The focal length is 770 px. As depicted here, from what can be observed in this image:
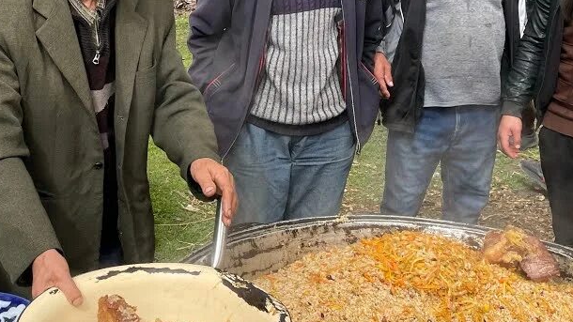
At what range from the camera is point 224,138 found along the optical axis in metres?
3.51

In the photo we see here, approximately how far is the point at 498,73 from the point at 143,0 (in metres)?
2.04

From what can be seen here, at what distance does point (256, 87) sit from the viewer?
3482 mm

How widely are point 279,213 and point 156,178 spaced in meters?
2.39

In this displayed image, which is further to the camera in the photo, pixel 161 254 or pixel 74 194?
pixel 161 254

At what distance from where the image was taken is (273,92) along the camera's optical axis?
11.4 ft

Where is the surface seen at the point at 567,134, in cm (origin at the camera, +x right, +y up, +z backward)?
(126, 12, -371)

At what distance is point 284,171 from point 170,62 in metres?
1.23

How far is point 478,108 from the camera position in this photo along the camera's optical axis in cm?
394

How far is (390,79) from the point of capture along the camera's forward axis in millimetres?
3748

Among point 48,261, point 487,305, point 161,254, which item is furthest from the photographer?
point 161,254

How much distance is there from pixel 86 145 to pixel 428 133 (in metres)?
2.09

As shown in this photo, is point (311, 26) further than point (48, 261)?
Yes

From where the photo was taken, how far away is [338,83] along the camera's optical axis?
3581 mm

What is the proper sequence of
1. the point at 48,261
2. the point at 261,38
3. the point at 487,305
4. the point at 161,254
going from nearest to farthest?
the point at 48,261 < the point at 487,305 < the point at 261,38 < the point at 161,254

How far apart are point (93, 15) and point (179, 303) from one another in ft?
3.10

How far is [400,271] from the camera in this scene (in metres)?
2.50

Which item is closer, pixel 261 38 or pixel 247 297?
pixel 247 297

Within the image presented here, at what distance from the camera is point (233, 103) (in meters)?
3.46

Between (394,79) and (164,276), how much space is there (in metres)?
2.14

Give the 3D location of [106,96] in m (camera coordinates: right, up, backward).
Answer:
(-0.58, 0.21, -2.42)

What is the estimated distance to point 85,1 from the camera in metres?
2.33

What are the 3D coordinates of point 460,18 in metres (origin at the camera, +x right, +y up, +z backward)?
(0.81, 0.68, -3.78)
